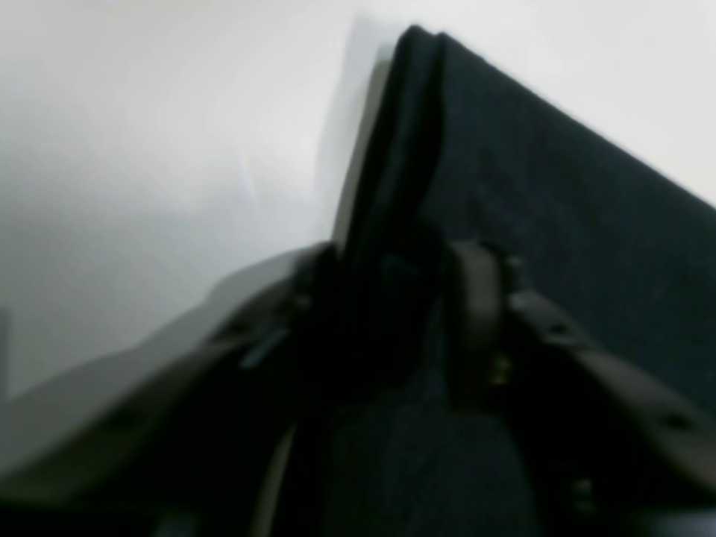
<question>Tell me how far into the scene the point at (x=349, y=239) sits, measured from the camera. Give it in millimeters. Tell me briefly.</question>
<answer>About 111 millimeters.</answer>
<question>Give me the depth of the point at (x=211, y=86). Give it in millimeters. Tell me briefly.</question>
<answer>The point at (x=211, y=86) sits about 115 millimeters away.</answer>
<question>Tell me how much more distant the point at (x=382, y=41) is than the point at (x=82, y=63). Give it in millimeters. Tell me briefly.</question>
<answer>The point at (x=382, y=41) is 21 millimeters farther back.</answer>
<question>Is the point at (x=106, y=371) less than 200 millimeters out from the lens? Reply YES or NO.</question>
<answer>YES.</answer>
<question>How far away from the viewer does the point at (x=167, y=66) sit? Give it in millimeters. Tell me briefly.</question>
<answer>It's roughly 112 millimeters from the lens.</answer>
